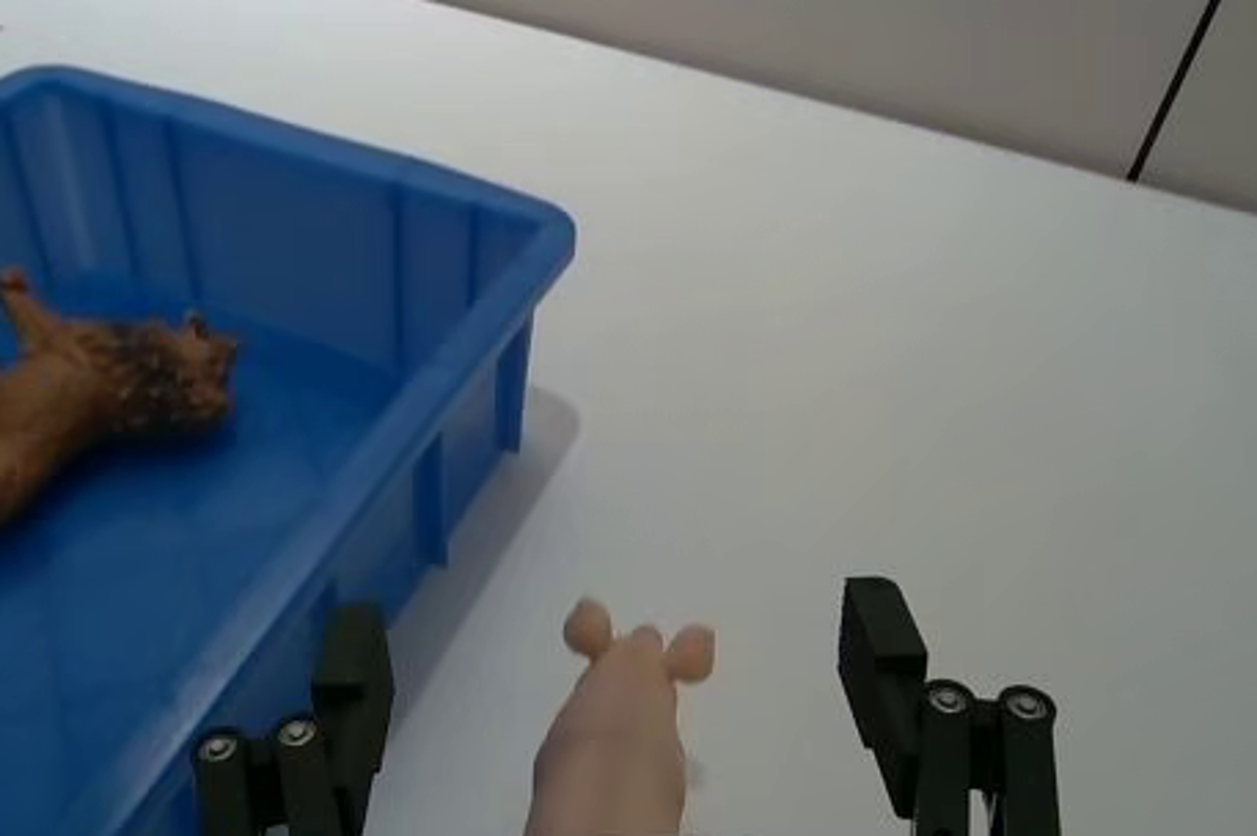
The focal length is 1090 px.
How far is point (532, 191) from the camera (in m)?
0.442
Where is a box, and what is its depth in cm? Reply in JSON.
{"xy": [301, 138], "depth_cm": 30.8}
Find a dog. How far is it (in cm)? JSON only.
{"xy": [26, 422], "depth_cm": 28.2}
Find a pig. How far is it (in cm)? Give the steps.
Position in the image: (614, 741)
Opposite edges: (550, 725), (685, 752)
Size in the image = sqrt((685 - 550)**2 + (752 - 725)**2) = 138 px
Real size ~ 2.8 cm
Distance from the camera = focal length * real size / size in the image = 1090 * 2.8 / 138 = 22.1 cm
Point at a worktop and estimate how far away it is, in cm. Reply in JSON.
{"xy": [1030, 400], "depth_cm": 37.3}
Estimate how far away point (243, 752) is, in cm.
14.6
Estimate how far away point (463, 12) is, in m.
0.553
